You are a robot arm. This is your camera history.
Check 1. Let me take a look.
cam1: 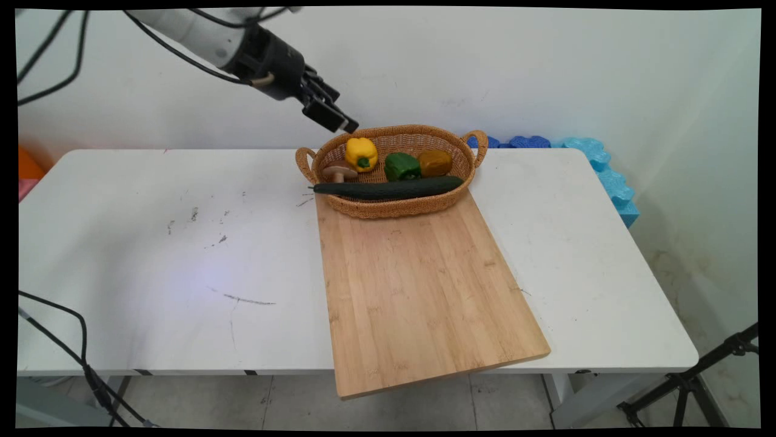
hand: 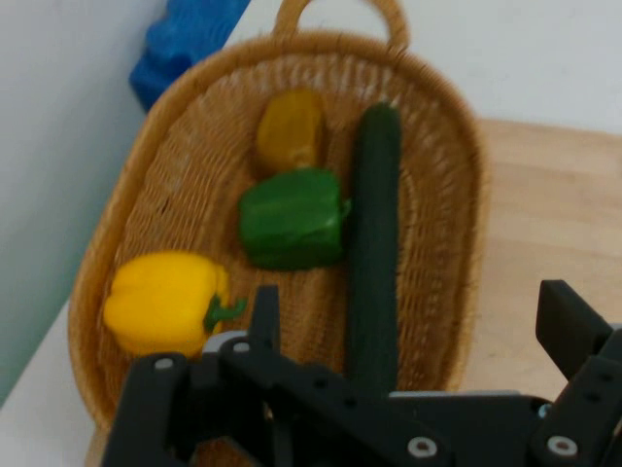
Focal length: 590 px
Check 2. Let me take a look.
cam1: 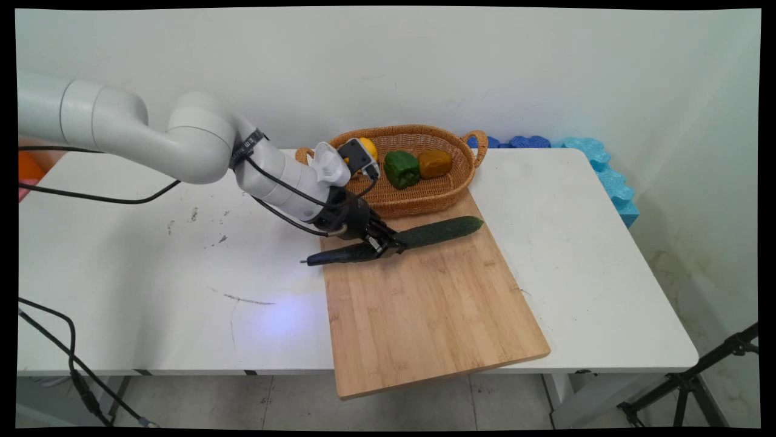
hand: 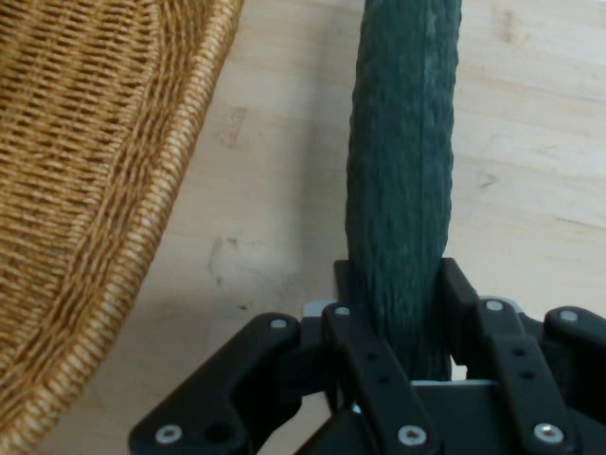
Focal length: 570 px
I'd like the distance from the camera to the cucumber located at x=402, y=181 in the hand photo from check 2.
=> The estimated depth of the cucumber located at x=402, y=181 in the hand photo from check 2 from the camera is 7.1 in.
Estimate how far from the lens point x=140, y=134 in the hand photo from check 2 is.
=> Point x=140, y=134 in the hand photo from check 2 appears at a camera distance of 10.3 in.
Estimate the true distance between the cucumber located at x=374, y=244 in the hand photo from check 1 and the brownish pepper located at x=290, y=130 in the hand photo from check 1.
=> The vector from the cucumber located at x=374, y=244 in the hand photo from check 1 to the brownish pepper located at x=290, y=130 in the hand photo from check 1 has a length of 4.6 in.
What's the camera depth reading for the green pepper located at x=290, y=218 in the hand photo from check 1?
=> Seen from the camera, the green pepper located at x=290, y=218 in the hand photo from check 1 lies at a depth of 16.3 in.
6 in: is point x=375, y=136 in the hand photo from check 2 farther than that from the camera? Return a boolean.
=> true
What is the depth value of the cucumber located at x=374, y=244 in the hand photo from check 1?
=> Judging by eye, the cucumber located at x=374, y=244 in the hand photo from check 1 is 16.4 in from the camera.
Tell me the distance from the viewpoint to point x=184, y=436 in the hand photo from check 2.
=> Along the camera's viewing axis, point x=184, y=436 in the hand photo from check 2 is 4.0 in out.
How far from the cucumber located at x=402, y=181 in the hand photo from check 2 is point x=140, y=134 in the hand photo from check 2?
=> The distance of point x=140, y=134 in the hand photo from check 2 from the cucumber located at x=402, y=181 in the hand photo from check 2 is about 5.3 in.
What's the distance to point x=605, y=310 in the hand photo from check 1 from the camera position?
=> Point x=605, y=310 in the hand photo from check 1 is at a depth of 17.5 in.
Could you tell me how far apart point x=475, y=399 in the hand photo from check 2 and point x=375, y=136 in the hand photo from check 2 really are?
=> A string stretched from point x=475, y=399 in the hand photo from check 2 to point x=375, y=136 in the hand photo from check 2 would measure 3.8 in.
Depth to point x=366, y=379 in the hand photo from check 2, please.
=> The distance from the camera to point x=366, y=379 in the hand photo from check 2 is 4.4 in.
